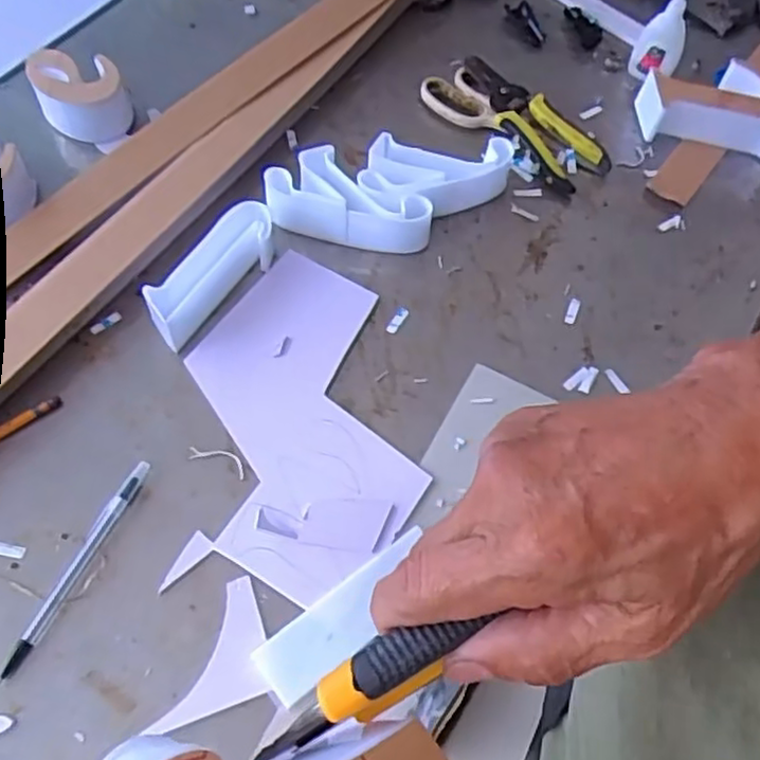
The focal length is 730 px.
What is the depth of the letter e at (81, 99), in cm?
64.5
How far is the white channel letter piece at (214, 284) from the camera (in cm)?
55.8
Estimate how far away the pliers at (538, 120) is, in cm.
68.8
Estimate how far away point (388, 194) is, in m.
0.60
